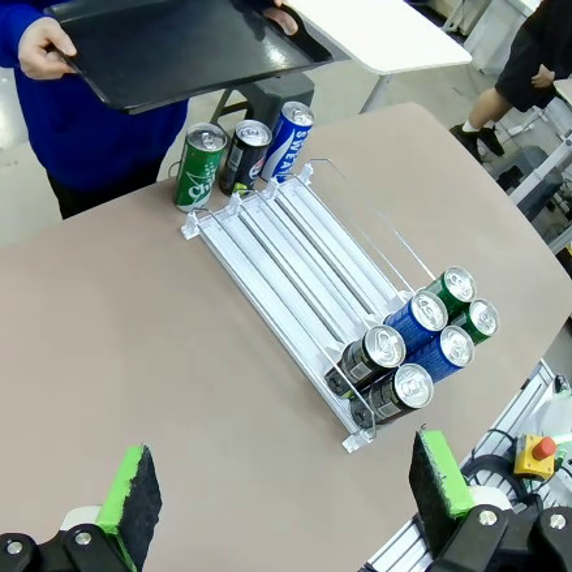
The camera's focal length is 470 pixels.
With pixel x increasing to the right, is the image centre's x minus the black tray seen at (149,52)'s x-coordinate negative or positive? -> positive
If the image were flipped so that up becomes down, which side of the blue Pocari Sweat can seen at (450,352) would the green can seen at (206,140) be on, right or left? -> left
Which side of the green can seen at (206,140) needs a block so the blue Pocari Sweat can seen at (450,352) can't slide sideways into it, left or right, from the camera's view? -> right
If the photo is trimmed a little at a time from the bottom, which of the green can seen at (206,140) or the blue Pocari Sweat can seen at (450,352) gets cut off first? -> the blue Pocari Sweat can
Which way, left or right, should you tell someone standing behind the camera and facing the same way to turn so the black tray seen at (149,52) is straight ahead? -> left
